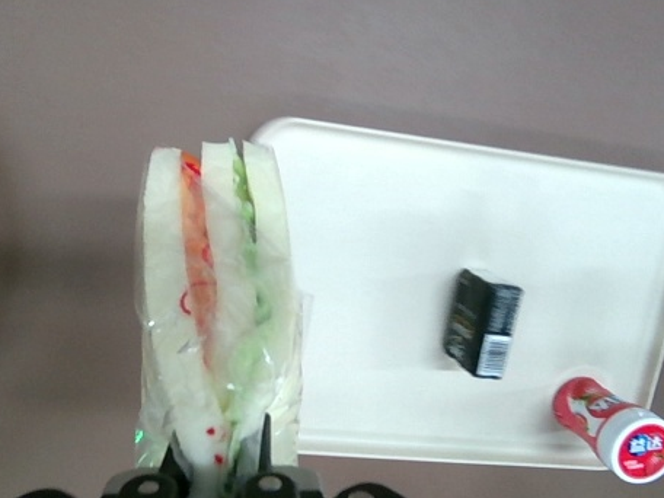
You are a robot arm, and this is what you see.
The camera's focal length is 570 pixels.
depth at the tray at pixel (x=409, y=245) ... 46 cm
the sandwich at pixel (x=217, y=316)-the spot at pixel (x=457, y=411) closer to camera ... The sandwich at pixel (x=217, y=316)
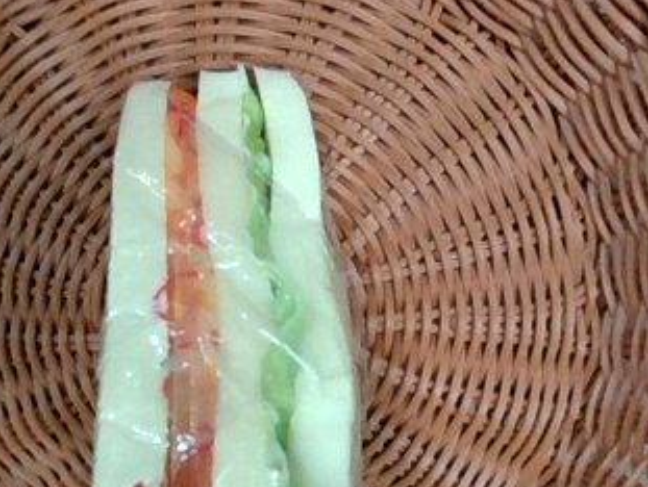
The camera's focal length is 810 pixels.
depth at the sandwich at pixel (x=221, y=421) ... 15 cm
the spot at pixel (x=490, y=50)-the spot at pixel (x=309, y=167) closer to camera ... The spot at pixel (x=309, y=167)
